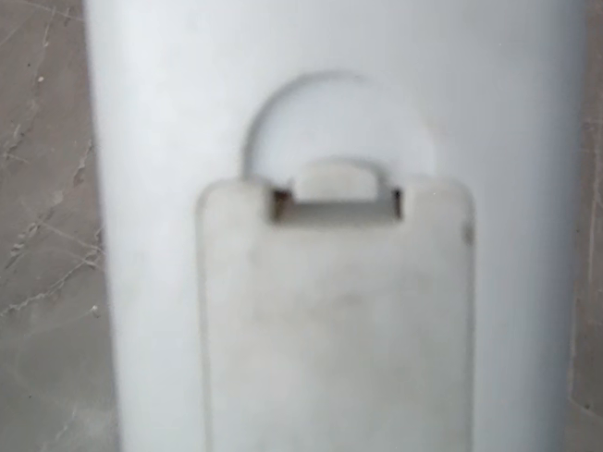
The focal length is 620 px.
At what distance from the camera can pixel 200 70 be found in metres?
0.056

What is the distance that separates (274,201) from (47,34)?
27.4 centimetres

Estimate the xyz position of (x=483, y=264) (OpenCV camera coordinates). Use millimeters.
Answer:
(17, 3, 57)

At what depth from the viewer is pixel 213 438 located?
6.4 centimetres

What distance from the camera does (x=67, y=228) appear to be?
26.8cm

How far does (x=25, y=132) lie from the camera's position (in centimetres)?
28.6

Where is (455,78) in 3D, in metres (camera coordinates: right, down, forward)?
(0.014, -0.013, 0.054)

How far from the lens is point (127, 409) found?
2.68 inches

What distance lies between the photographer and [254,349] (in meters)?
0.062

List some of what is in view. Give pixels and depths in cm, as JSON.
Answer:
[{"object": "battery cover", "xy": [336, 415], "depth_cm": 6.2}]

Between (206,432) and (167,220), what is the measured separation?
0.77 inches

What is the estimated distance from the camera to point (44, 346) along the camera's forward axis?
0.855ft

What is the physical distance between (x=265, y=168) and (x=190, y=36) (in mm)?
13

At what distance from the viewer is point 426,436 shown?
6.2cm
